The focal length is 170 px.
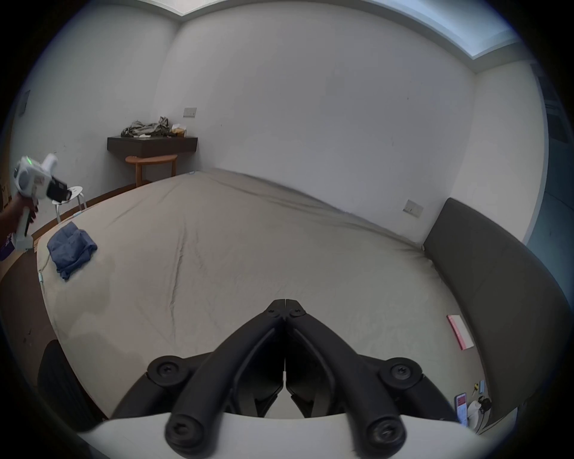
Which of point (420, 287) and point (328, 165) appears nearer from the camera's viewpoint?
point (420, 287)

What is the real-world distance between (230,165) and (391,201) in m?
1.382

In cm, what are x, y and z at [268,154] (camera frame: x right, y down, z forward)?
(-15.2, -60.2, 126.3)

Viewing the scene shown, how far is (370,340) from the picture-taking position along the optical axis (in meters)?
0.380

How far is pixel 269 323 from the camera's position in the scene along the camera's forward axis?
79mm

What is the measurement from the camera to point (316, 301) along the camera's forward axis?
0.473m

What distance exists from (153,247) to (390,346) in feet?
2.631

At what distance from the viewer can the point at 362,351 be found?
34.5 cm

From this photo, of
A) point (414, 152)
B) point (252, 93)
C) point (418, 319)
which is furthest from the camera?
point (252, 93)

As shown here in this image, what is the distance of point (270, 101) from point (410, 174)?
1.217 meters

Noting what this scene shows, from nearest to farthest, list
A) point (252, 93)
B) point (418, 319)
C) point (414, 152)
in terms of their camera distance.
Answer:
point (418, 319) < point (414, 152) < point (252, 93)

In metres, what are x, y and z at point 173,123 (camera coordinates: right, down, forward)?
(-1.213, -1.132, 1.304)

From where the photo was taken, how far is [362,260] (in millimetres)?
737

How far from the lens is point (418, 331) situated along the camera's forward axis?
41.9 cm

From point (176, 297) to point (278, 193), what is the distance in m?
0.959

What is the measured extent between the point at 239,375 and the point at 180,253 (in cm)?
53.1

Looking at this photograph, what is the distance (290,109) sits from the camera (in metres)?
1.070

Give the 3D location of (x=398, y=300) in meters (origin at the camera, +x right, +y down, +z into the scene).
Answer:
(0.448, 0.283, 0.549)

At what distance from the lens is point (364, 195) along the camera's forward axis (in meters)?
1.205

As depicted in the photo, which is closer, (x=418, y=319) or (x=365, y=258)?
(x=418, y=319)

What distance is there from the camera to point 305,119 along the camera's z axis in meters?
1.080

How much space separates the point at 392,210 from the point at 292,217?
0.856 metres

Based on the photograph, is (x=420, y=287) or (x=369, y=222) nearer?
(x=420, y=287)
